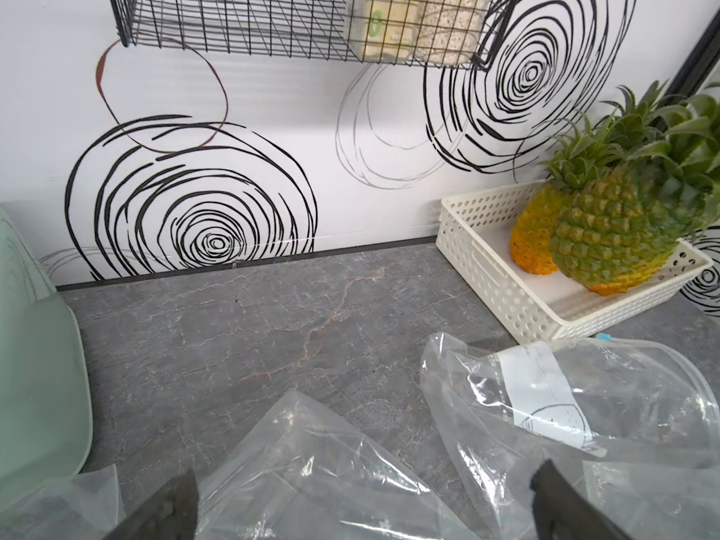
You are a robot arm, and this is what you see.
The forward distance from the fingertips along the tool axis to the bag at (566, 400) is 8.8 inches.
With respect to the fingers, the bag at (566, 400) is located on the right.
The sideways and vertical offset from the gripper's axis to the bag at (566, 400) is 8.5 inches right and 7.1 inches down.
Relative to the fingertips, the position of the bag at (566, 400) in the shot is higher.
